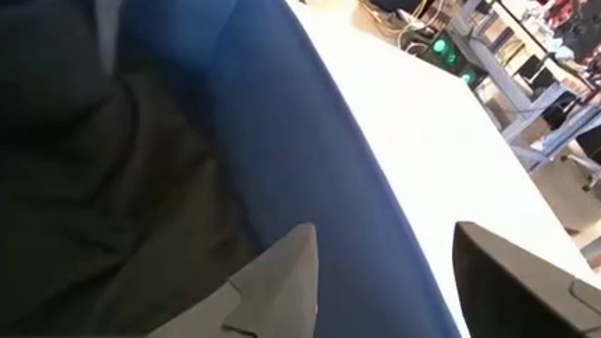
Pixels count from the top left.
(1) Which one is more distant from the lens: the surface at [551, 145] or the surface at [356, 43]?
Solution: surface at [551, 145]
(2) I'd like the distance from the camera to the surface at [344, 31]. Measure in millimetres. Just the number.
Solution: 1157
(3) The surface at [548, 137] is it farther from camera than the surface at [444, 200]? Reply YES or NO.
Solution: YES
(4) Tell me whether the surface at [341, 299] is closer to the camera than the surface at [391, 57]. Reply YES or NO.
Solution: YES
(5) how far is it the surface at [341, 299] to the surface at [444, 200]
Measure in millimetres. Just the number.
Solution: 620
